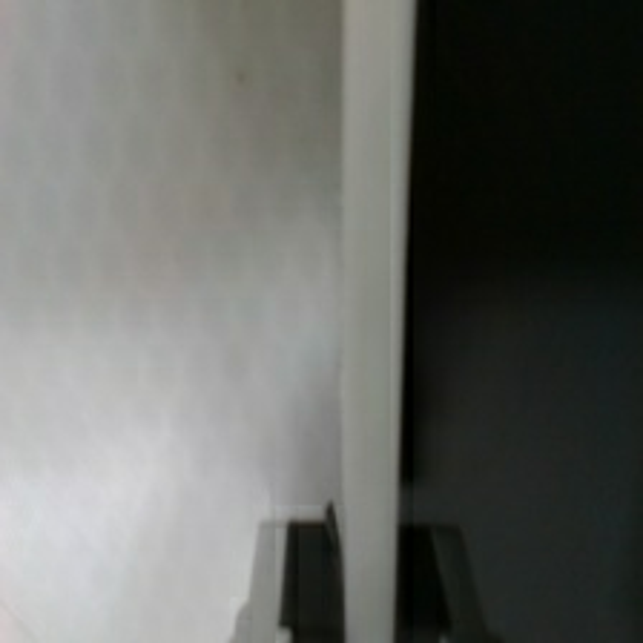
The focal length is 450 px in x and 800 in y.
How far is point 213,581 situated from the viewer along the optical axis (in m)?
0.162

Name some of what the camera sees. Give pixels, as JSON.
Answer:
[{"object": "rim wall", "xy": [374, 259]}]

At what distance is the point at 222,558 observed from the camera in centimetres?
16.0
